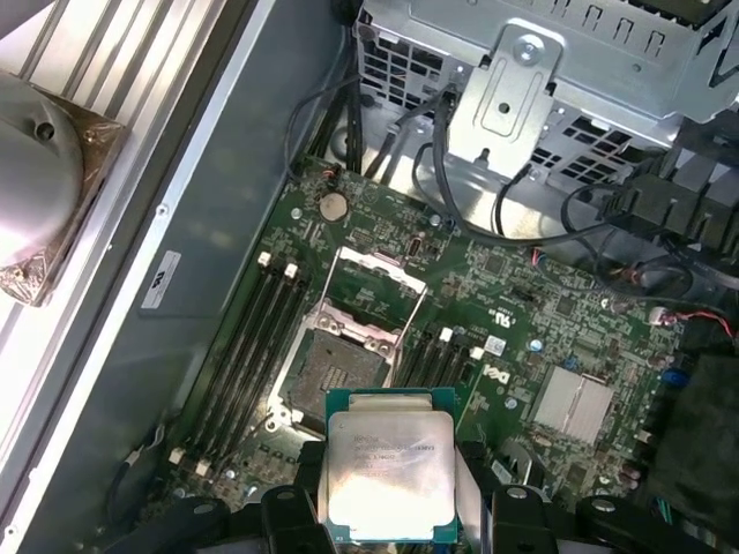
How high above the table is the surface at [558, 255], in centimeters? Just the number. 0.0
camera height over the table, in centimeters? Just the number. 34.7
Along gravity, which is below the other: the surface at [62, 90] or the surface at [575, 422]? surface at [62, 90]
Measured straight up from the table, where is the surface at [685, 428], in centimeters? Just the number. 5.3
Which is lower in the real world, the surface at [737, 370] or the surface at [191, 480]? surface at [191, 480]
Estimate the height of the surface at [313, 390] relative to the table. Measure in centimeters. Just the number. 2.2
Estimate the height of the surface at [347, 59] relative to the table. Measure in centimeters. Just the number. 2.0
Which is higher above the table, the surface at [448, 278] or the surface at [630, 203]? surface at [630, 203]
